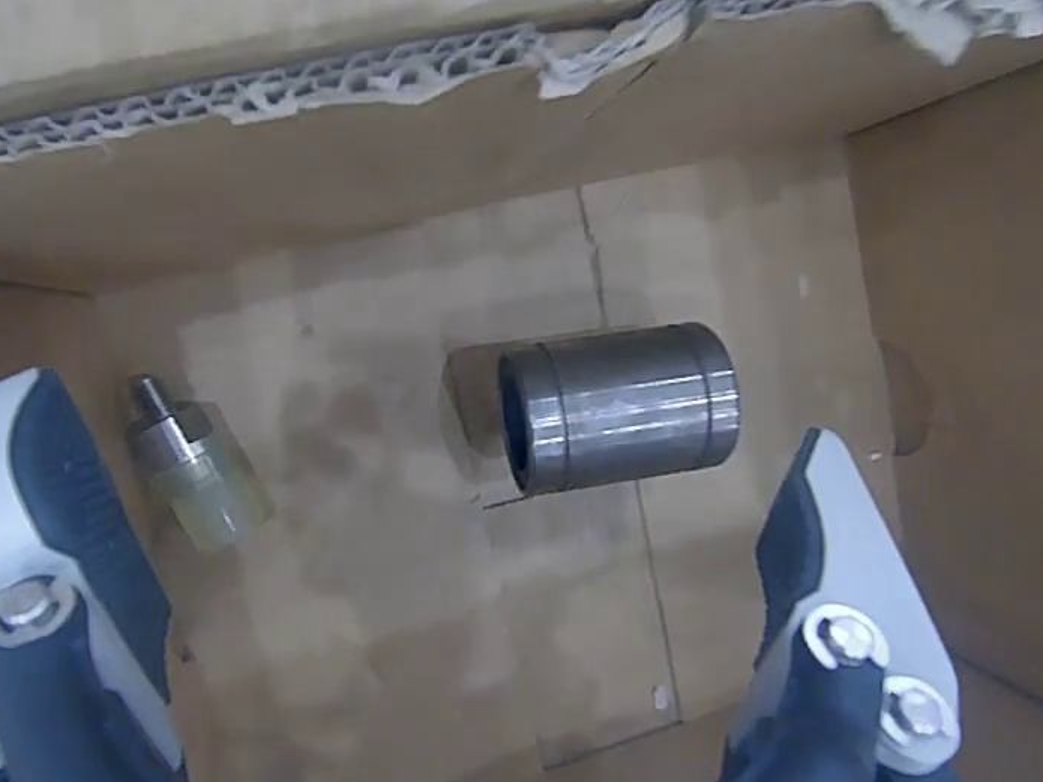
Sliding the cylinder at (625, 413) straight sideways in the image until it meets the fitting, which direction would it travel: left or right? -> left
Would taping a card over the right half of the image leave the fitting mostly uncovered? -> yes
